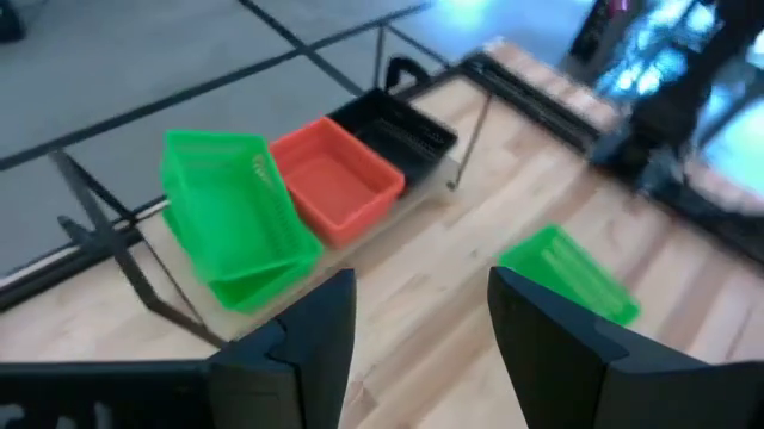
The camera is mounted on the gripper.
For alignment with the orange basket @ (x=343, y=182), the direction of travel is left.
The camera depth at the orange basket is 52.7 cm.
